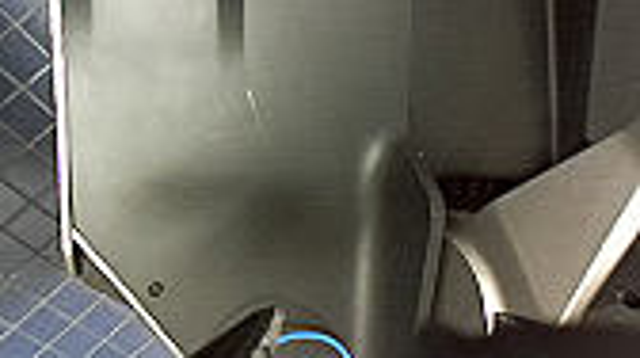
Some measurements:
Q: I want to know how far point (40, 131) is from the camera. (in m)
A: From the viewpoint of this photo, point (40, 131) is 0.437 metres away.
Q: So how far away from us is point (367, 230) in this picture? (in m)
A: The range from the camera to point (367, 230) is 0.254 metres.
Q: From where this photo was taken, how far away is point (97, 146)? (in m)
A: From where the picture was taken, point (97, 146) is about 0.199 metres away.
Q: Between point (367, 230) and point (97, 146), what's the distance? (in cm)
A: Point (97, 146) lies at a distance from point (367, 230) of about 18.4 centimetres.
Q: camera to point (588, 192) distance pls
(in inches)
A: The estimated depth of point (588, 192) from the camera is 6.5 inches.
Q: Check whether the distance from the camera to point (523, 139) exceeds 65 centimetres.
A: no
